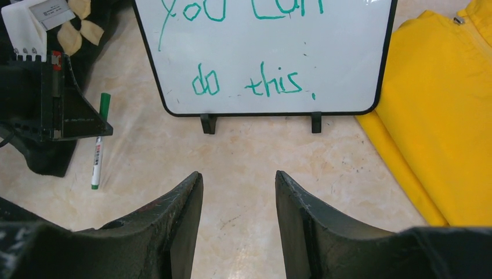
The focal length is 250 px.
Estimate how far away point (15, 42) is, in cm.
26.1
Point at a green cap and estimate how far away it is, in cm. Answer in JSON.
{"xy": [105, 96], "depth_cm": 35.2}
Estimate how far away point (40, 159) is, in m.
0.385
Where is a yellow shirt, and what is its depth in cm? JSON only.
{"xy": [427, 126], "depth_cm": 29.9}
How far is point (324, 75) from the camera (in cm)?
30.9
